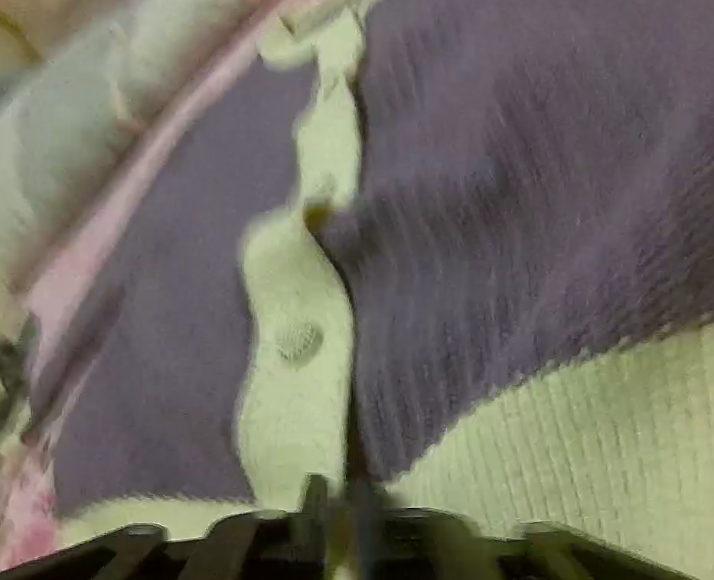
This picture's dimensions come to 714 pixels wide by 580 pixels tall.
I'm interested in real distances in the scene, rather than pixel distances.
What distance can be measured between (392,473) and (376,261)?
82 millimetres

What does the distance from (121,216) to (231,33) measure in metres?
0.27

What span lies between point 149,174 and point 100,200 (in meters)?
0.21

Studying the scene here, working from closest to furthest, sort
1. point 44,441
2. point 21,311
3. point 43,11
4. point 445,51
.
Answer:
point 445,51, point 44,441, point 21,311, point 43,11

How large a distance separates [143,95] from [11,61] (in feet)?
5.01

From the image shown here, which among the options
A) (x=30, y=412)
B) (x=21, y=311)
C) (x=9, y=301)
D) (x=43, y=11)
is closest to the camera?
(x=30, y=412)

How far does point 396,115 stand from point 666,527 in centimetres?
19.5

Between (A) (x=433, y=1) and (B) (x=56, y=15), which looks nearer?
(A) (x=433, y=1)

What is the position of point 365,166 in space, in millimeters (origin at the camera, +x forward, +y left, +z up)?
(234, -4, 51)

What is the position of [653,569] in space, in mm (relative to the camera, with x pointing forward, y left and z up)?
(68, -44, -39)

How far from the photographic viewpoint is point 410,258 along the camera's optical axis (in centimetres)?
18.5

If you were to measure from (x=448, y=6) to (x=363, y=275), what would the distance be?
0.15 meters

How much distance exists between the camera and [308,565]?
0.09 metres

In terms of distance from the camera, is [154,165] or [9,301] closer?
[154,165]

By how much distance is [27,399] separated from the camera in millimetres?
560

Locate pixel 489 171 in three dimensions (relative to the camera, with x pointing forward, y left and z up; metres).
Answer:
(0.173, -0.041, 0.038)

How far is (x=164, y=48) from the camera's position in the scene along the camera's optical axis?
687 mm

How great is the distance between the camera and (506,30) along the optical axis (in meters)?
0.20

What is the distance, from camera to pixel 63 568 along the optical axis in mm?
70

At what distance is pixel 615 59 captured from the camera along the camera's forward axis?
0.15 meters

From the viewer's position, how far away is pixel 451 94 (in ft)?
0.70

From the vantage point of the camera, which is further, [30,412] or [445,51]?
[30,412]

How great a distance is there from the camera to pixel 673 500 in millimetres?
92
